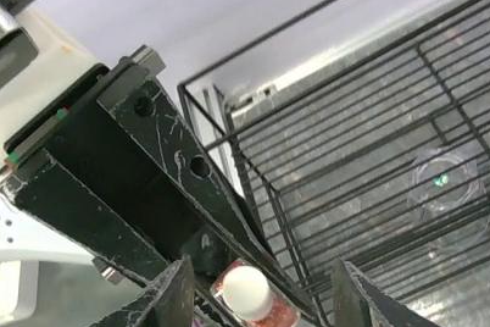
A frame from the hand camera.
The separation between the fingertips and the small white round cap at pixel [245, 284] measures 1.5 centimeters.
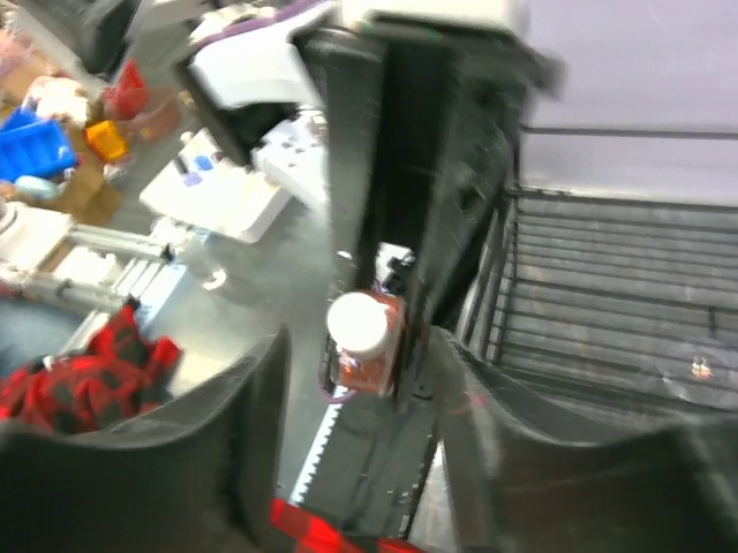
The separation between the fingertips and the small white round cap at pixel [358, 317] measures 1.0 centimeters.
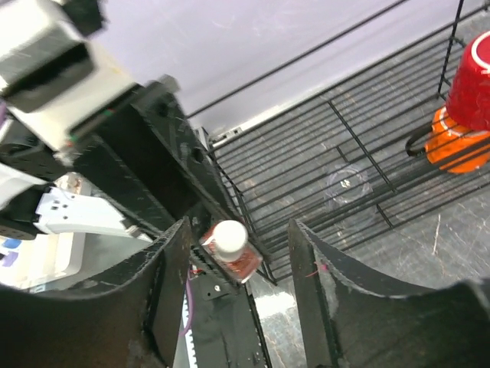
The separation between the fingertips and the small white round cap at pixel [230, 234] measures 0.8 centimeters.
